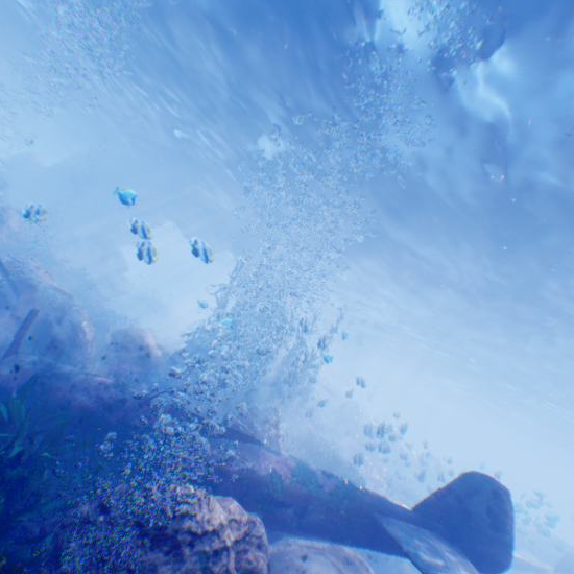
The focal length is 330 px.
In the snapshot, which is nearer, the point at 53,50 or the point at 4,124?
the point at 53,50

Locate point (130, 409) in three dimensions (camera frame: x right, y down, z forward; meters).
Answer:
(-3.05, 2.38, 6.56)

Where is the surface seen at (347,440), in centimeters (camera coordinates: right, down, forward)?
(474, 1218, 2711)

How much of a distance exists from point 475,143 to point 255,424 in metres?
11.1

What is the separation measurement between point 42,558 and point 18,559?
23.1 inches

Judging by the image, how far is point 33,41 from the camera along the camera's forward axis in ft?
65.7

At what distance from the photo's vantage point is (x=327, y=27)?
993 cm

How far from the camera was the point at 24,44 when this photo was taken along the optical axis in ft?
69.1

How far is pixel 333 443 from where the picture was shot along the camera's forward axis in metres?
22.2

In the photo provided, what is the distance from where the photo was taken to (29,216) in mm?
7767

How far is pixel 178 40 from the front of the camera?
44.6 feet

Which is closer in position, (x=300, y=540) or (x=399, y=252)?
(x=300, y=540)

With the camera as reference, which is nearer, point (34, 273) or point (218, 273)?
point (34, 273)

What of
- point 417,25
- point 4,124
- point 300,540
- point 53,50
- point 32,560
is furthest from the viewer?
point 4,124

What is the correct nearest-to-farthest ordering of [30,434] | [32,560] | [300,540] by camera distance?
1. [32,560]
2. [30,434]
3. [300,540]

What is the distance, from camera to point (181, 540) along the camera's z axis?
159 inches

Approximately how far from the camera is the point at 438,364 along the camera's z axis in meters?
39.6

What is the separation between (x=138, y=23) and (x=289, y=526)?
18731 millimetres

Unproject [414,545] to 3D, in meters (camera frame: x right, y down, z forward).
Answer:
(2.13, 4.30, 5.78)

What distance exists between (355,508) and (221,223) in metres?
25.4

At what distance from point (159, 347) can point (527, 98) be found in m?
15.2

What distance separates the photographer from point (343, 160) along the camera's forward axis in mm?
15164

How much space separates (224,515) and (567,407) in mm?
36202
